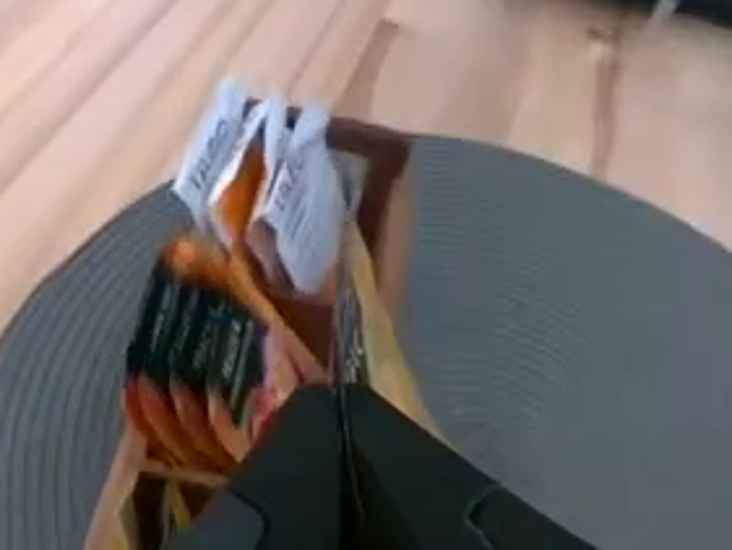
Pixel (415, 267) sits fifteen inches from the camera.
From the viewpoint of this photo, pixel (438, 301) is fifteen inches away.
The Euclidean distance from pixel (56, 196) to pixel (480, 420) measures eight inches.
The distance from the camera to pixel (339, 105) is eighteen inches.
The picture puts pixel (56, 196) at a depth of fourteen inches.
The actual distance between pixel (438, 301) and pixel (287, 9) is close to nine inches.
